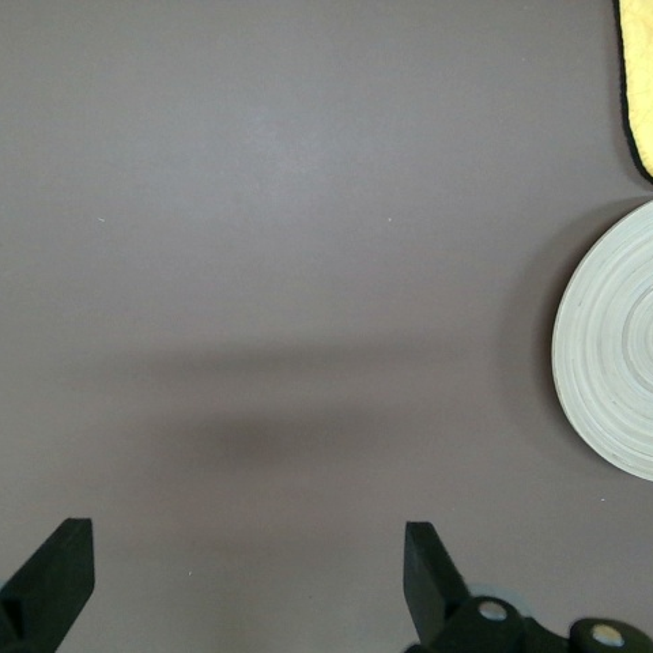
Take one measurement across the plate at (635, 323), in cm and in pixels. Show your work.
Actual size ≈ 26.4 cm
Opposite edges: (633, 211), (633, 474)
Apparent size = 474 - 211 = 263 px
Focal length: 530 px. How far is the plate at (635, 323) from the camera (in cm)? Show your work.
Distance from the camera = focal length × actual size / apparent size = 530 × 26.4 / 263 = 53.2 cm
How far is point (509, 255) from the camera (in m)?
0.525
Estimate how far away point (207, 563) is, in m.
0.574
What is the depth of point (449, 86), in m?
0.497
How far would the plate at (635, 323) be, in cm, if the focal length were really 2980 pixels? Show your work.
Distance from the camera = focal length × actual size / apparent size = 2980 × 26.4 / 263 = 299.1 cm
